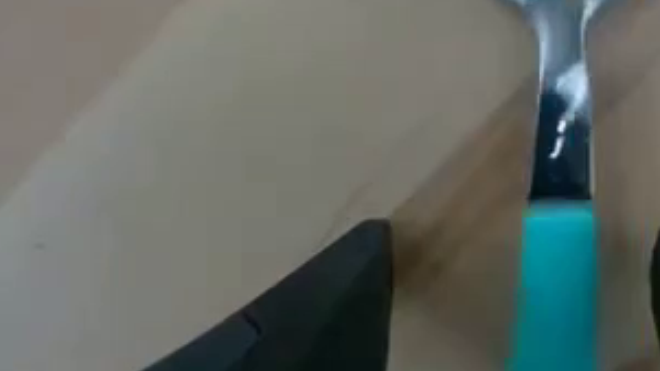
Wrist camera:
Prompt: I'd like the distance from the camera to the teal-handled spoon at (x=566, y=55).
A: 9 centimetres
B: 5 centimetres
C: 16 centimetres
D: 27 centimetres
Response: A: 9 centimetres

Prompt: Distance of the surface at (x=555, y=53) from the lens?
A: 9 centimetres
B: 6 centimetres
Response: A: 9 centimetres

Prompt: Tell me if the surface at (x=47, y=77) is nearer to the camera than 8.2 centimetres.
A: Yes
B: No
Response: B: No

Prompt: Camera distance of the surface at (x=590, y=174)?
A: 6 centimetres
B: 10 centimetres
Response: B: 10 centimetres

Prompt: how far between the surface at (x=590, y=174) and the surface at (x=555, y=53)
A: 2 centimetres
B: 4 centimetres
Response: A: 2 centimetres

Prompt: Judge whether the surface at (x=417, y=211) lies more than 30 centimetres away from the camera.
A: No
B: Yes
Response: A: No

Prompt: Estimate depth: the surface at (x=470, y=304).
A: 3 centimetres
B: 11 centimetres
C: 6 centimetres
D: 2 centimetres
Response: B: 11 centimetres

